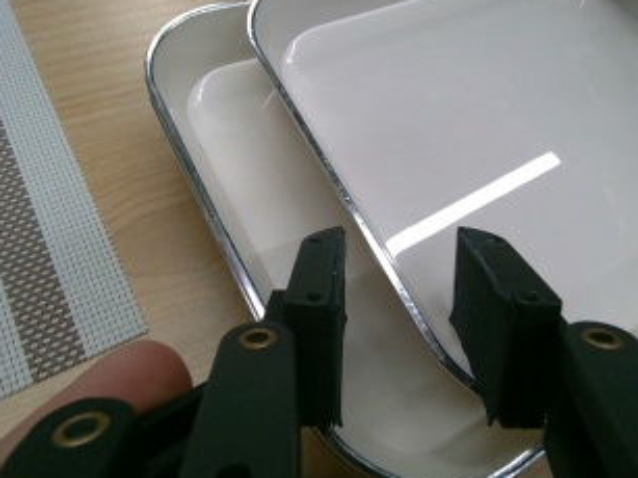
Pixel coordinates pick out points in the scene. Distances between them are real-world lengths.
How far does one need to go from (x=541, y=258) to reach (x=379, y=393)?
0.067 m

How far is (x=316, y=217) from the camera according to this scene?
5.20 inches

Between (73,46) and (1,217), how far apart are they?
0.235ft

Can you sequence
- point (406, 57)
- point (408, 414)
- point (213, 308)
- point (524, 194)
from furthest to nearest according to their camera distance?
point (406, 57) → point (524, 194) → point (213, 308) → point (408, 414)

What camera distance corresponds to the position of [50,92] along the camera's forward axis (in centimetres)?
15.4

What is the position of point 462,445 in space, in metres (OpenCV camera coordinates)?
(0.031, 0.044, 0.093)

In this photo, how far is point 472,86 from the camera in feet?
0.540

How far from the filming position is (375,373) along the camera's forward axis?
99mm

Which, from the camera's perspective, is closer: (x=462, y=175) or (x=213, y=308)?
(x=213, y=308)

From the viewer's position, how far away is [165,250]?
0.130 meters

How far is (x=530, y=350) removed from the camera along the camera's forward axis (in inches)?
2.81

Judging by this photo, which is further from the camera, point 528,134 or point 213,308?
point 528,134

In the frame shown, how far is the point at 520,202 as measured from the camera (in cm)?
14.5

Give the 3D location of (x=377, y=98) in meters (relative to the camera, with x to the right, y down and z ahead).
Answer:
(0.021, -0.050, 0.160)

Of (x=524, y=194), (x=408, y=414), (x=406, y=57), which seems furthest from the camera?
(x=406, y=57)

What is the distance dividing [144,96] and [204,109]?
0.072 feet

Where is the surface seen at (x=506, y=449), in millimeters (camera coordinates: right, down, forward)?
(40, 45, 93)

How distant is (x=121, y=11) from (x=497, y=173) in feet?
0.499

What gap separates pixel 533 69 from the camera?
0.171 meters

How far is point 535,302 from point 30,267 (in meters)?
0.120

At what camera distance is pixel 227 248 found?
4.69 inches

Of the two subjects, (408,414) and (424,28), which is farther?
(424,28)

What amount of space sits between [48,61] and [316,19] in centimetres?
9.4
